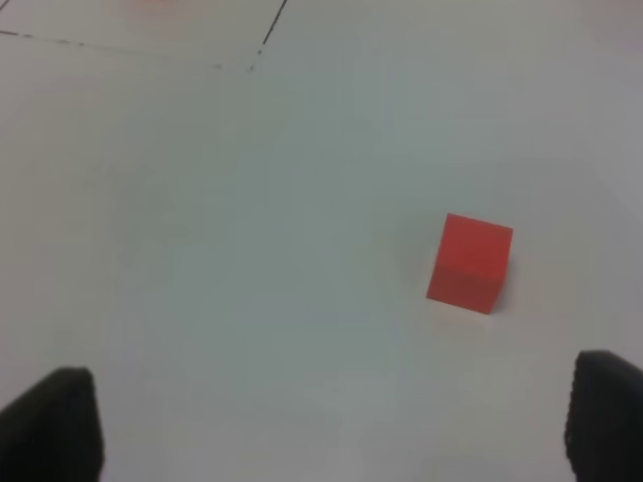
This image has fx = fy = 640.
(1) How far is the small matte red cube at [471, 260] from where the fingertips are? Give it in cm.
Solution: roughly 28.5 centimeters
